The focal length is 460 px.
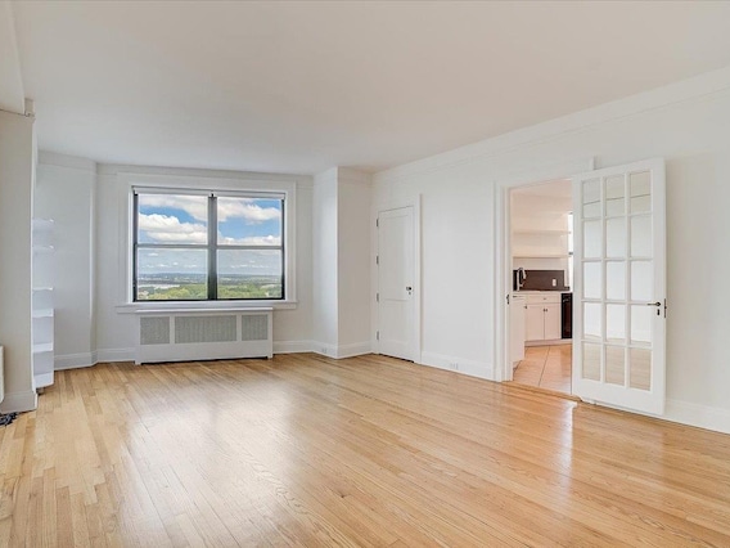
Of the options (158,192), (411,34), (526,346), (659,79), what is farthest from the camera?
(526,346)

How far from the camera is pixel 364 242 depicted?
6650 millimetres

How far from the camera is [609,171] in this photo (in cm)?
391

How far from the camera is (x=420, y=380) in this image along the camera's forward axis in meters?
5.06

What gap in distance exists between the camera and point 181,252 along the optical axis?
21.2ft

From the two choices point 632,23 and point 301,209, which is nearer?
point 632,23

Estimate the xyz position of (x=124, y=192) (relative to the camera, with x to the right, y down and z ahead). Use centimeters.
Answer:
(-326, -110, 609)

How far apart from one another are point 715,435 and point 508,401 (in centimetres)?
148

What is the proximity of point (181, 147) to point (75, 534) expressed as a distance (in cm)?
429

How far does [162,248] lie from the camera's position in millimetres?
6365

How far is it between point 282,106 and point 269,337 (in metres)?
3.48

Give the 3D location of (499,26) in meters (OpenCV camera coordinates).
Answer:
(0.80, -1.47, 2.74)

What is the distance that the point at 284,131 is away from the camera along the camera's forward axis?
4697 mm

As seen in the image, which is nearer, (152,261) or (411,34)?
(411,34)

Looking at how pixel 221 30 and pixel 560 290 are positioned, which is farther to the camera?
pixel 560 290

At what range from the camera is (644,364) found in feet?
12.1

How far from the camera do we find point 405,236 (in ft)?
20.5

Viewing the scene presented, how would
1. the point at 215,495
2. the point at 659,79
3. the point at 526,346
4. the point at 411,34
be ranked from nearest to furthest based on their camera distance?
1. the point at 215,495
2. the point at 411,34
3. the point at 659,79
4. the point at 526,346

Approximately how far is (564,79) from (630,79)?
0.49m

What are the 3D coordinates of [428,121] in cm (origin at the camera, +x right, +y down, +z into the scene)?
(61, -147, 442)

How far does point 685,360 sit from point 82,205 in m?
6.62

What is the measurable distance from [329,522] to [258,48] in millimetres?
2809

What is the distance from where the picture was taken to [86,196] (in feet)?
18.9
